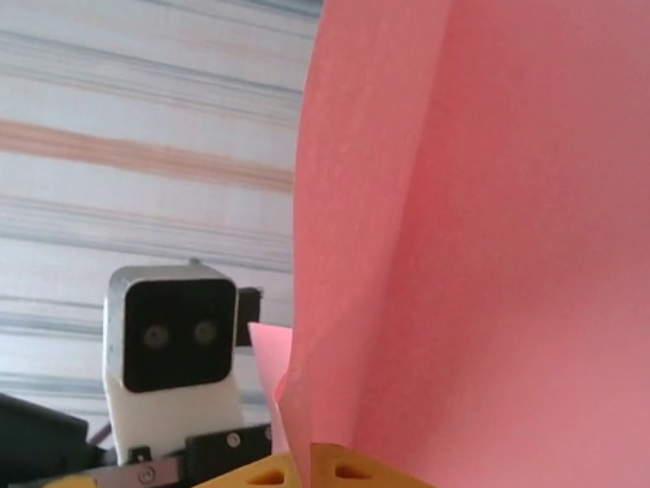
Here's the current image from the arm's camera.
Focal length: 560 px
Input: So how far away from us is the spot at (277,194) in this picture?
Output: 28.5 inches
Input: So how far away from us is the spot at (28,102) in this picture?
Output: 25.3 inches
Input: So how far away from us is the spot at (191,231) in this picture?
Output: 27.5 inches
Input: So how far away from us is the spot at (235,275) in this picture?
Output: 28.2 inches
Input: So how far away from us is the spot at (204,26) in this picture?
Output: 27.2 inches
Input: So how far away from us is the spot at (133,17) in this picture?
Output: 26.3 inches
